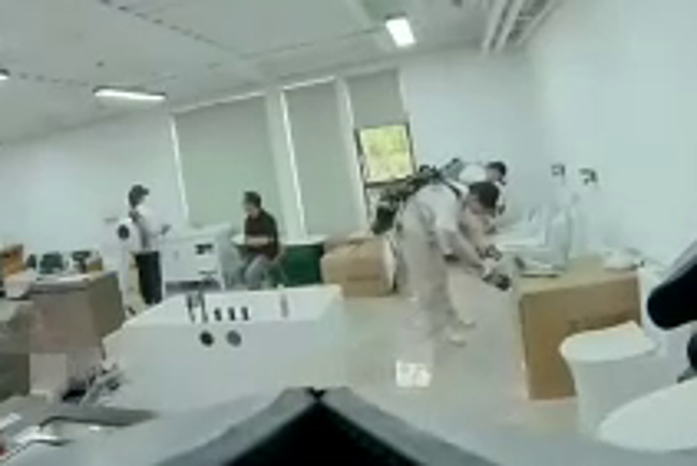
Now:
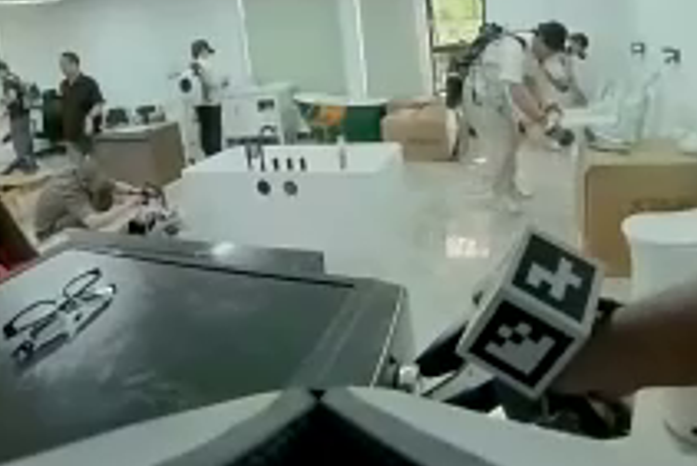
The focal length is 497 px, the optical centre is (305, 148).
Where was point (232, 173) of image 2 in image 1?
[175, 325]
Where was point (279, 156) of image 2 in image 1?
[220, 306]
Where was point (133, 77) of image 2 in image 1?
[68, 221]
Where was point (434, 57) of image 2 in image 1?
[367, 193]
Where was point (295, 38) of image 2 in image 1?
[231, 178]
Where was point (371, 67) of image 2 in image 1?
[307, 205]
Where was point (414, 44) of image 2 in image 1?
[347, 181]
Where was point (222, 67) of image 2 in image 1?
[160, 213]
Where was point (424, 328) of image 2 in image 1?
out of view
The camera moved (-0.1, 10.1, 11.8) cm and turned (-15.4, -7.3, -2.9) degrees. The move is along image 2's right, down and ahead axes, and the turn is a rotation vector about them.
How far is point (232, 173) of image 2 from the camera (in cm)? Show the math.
Same point in image 1: (175, 325)
Lens distortion: too large to triangulate
Depth ≈ 353.7 cm
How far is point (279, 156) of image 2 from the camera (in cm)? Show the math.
Same point in image 1: (220, 306)
Lens distortion: small
Corrected for the turn = (220, 306) rotated by (15.4, 7.3, 2.9) degrees = (283, 164)
Parallax in y = 164 - 156 = 8 px, too small to triangulate
Depth ≈ 353.8 cm
